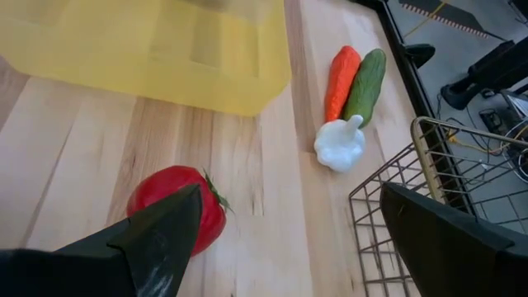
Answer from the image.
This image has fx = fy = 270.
1. Trimming the picture from its right side, which would disappear sooner: the red tomato seen at (169, 180) or the carrot?
The carrot.
2. Which of the two gets the smaller horizontal pixel coordinate, the carrot or the red tomato seen at (169, 180)?
The red tomato.
3. If you read the image row by row starting at the top edge, which of the carrot or the red tomato seen at (169, 180) comes up first?
The carrot.
4. If the carrot gets picked up only if it is not farther from the camera than the red tomato seen at (169, 180), does the carrot get picked up?
No.
